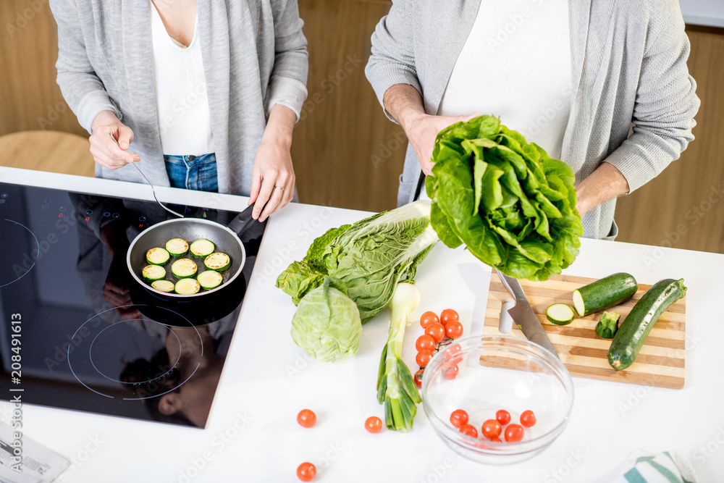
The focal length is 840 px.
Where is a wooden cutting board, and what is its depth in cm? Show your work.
Pixel: (593, 347)
Edges: (489, 296), (683, 363)
Size in the image = sqrt((683 - 489)^2 + (363 - 296)^2) = 205 px
Actual size ≈ 32.9 cm
Depth = focal length * actual size / size in the image = 840 * 32.9 / 205 = 134.8 cm
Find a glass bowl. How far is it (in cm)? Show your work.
Pixel: (494, 392)
Edges: (422, 386), (573, 402)
Size in the image = sqrt((573 - 422)^2 + (402 - 386)^2) = 152 px
Actual size ≈ 22.9 cm
Depth = focal length * actual size / size in the image = 840 * 22.9 / 152 = 126.6 cm
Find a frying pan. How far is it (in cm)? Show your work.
Pixel: (190, 235)
Edges: (126, 260), (252, 225)
Size in the image = sqrt((252 - 126)^2 + (260 - 225)^2) = 131 px
Actual size ≈ 23.0 cm
Depth = focal length * actual size / size in the image = 840 * 23.0 / 131 = 147.5 cm
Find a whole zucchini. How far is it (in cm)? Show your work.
Pixel: (643, 321)
Edges: (611, 366), (681, 278)
Size in the image = sqrt((681 - 611)^2 + (366 - 278)^2) = 112 px
Actual size ≈ 17.9 cm
Depth = focal length * actual size / size in the image = 840 * 17.9 / 112 = 134.2 cm
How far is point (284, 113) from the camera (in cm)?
168.7
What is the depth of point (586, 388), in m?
1.30
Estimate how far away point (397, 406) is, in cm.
122.5
